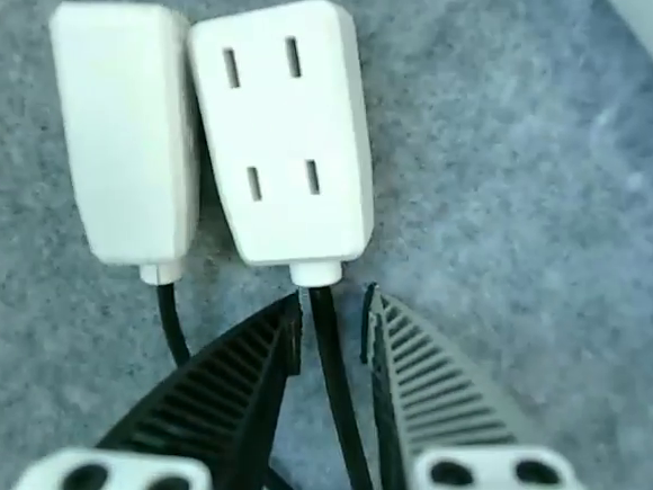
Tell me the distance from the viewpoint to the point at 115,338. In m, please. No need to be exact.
roughly 0.14 m
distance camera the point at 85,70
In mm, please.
roughly 99 mm
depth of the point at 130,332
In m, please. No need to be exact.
roughly 0.14 m
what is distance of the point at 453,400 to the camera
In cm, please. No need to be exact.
roughly 9 cm
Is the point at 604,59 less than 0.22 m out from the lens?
yes
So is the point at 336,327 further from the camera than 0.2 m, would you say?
no
